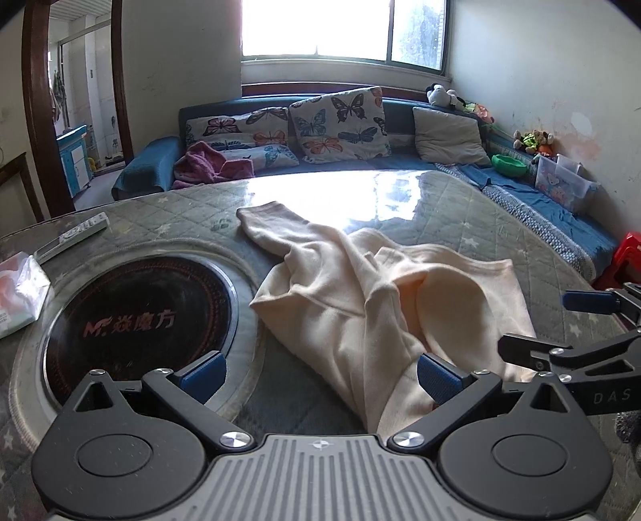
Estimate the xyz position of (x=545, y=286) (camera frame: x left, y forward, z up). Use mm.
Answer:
(-296, 315, -5)

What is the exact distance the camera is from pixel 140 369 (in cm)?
22.0

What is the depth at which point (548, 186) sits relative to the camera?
149.0 cm

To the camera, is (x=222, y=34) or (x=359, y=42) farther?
(x=359, y=42)

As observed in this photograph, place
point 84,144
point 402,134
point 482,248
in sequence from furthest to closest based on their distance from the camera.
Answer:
point 84,144 > point 402,134 > point 482,248

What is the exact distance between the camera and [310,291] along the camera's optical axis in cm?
25.8

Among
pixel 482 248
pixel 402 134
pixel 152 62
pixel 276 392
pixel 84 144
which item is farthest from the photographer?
pixel 84 144

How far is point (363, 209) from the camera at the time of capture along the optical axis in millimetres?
447

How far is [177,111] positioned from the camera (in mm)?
1517

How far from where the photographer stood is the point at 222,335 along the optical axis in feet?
0.850

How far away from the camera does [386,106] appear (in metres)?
1.776

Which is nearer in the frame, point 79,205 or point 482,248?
point 482,248

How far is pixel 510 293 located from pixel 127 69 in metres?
2.198

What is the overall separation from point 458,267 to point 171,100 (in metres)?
1.959

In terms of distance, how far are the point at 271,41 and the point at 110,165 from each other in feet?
8.740

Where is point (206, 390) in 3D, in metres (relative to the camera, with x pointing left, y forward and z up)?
(0.050, 0.115, -0.046)

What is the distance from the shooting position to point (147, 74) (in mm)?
1296

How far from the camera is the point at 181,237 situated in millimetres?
378

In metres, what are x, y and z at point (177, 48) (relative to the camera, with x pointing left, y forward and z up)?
(0.904, 1.261, 1.455)

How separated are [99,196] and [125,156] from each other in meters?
0.954

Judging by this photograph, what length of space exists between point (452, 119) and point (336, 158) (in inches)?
39.87

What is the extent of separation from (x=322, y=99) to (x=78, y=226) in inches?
64.46
